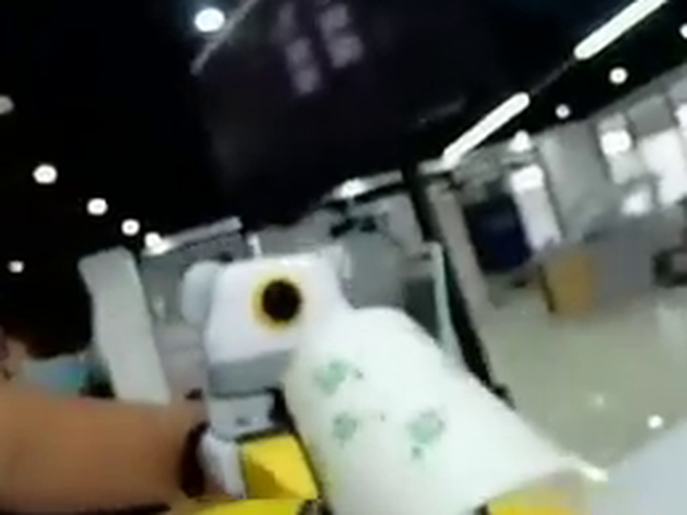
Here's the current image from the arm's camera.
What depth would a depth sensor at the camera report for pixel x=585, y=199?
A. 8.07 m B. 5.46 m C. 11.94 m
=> B
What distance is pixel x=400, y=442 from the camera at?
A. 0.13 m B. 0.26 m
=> A
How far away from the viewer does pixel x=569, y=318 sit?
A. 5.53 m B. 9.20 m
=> A
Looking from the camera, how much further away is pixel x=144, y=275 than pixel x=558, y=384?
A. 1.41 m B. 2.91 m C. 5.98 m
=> B
